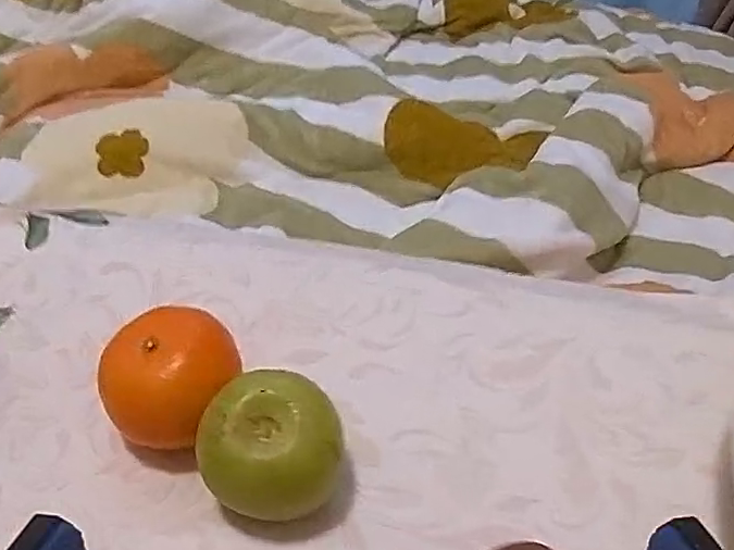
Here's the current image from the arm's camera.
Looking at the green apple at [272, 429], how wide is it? About 50 millimeters.
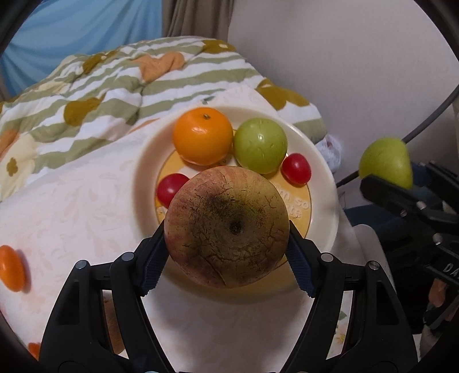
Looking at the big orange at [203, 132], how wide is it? About 55 millimeters.
